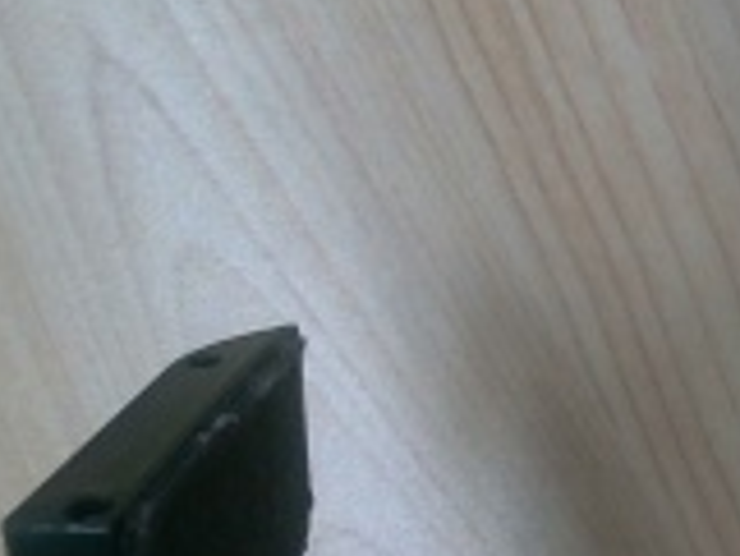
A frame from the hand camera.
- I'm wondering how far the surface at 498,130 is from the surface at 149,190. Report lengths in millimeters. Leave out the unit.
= 52
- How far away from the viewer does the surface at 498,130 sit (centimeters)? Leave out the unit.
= 14.5
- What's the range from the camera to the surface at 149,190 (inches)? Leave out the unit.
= 6.1
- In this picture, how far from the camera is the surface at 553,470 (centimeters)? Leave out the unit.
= 14.1
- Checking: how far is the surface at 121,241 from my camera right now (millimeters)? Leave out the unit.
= 156
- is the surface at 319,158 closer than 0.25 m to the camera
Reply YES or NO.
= YES
